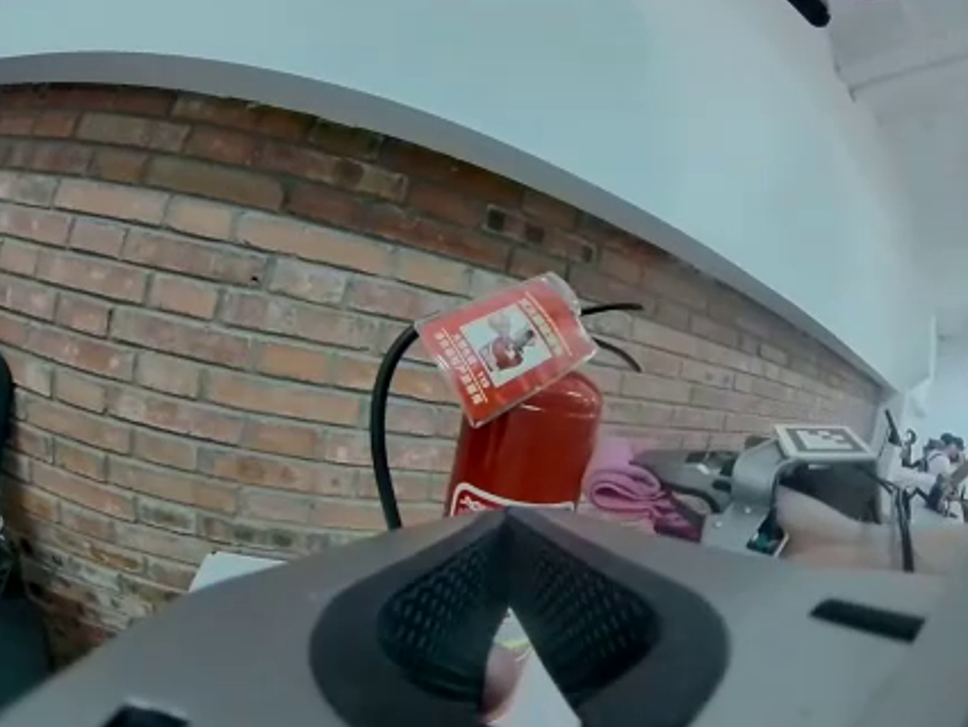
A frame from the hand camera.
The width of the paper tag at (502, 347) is 90 millimeters.
